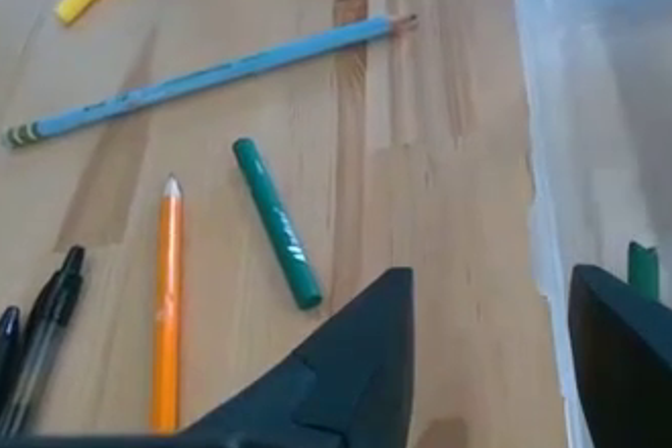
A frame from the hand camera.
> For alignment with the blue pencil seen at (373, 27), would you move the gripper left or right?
left
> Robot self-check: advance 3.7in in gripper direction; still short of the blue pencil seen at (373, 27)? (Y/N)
Y
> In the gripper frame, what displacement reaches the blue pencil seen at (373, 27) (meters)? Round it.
left: 0.03m, then up: 0.02m, then forward: 0.17m
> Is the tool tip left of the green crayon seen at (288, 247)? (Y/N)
N
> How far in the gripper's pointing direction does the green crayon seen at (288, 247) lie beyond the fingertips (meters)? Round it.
0.10m
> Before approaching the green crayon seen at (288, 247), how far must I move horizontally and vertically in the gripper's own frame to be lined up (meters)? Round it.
left: 0.06m, then down: 0.04m
